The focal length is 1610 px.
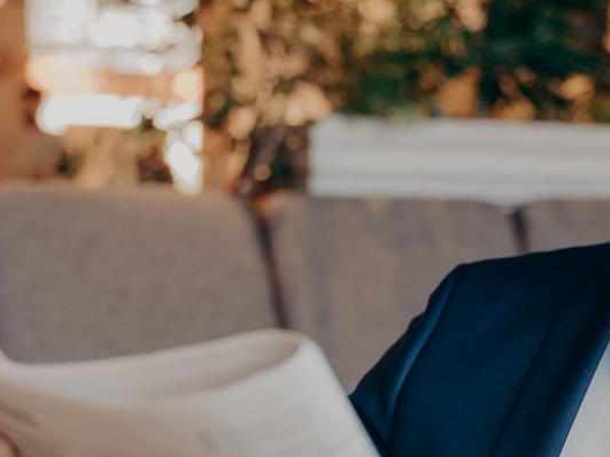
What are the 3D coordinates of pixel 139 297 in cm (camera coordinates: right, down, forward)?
(-26, 11, 253)

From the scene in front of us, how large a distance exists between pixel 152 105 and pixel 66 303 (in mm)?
1003

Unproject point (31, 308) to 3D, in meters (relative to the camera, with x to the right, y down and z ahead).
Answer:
(-0.41, 0.12, 2.47)

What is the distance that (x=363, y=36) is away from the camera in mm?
3252

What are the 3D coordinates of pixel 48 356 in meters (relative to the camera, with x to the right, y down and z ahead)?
(-0.38, 0.19, 2.43)

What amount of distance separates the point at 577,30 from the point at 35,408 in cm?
267

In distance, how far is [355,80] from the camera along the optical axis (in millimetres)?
3201

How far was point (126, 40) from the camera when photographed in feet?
45.3

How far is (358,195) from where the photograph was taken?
2934 millimetres

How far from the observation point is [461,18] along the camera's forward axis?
3325 mm

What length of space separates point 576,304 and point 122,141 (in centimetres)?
206

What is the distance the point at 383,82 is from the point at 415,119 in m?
0.10

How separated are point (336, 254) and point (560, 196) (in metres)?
0.59

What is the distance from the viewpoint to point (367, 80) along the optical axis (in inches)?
124

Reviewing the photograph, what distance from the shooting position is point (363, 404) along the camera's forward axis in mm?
1495

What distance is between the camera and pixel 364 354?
2.61 m

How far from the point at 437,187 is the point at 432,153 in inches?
2.7

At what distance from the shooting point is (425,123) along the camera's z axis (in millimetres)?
3091
